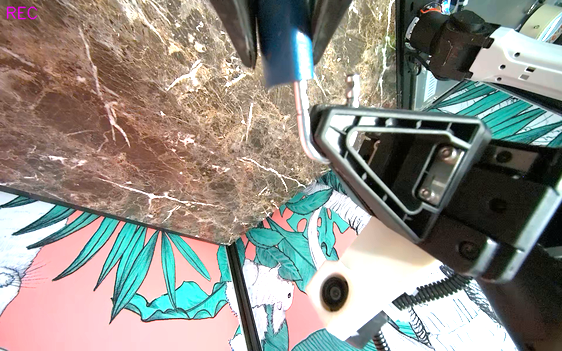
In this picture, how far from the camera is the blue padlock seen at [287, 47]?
~72 mm
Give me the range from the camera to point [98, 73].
~269 mm
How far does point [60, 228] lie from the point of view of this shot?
~377 mm
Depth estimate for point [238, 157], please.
~467 mm
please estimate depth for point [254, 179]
~543 mm
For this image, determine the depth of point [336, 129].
~85 mm
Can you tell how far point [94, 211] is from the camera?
~415 mm
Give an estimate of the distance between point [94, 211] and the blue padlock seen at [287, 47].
~543 mm
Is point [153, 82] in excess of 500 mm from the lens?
no
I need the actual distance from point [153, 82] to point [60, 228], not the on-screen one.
~334 mm
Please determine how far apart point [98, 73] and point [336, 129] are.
~348 mm
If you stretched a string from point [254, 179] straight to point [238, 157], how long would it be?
~96 mm
